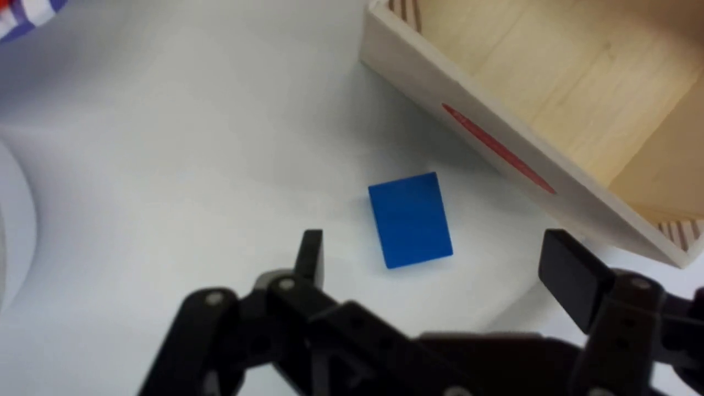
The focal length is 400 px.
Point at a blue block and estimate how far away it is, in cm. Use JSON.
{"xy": [411, 219], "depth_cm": 17.2}
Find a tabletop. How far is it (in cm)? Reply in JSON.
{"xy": [192, 165], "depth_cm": 18.3}
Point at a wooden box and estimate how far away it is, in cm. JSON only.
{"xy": [561, 71], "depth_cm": 18.0}
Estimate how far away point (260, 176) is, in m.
0.18
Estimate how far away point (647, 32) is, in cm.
17.9
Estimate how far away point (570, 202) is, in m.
0.15
